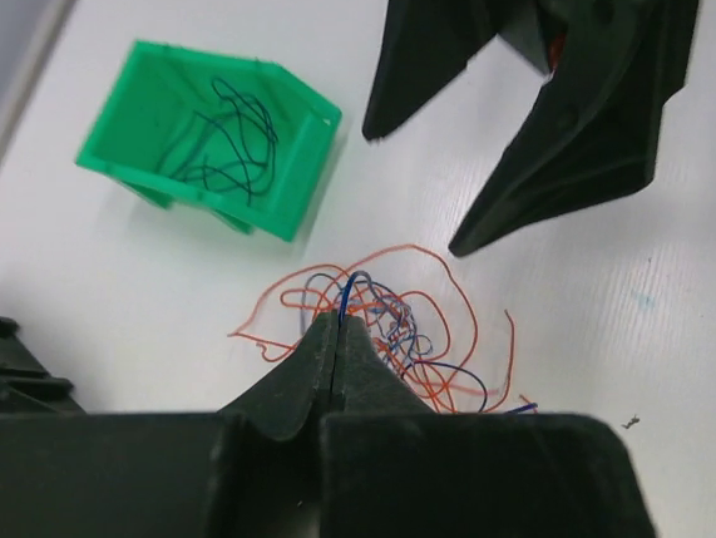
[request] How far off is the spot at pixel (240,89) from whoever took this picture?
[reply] 410 millimetres
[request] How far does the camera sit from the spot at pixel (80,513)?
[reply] 30 millimetres
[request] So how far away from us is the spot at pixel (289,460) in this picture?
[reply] 46 millimetres
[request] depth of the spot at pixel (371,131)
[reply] 239 millimetres
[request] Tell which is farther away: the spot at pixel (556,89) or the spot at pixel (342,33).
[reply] the spot at pixel (342,33)
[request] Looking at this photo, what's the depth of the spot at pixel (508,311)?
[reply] 363 millimetres
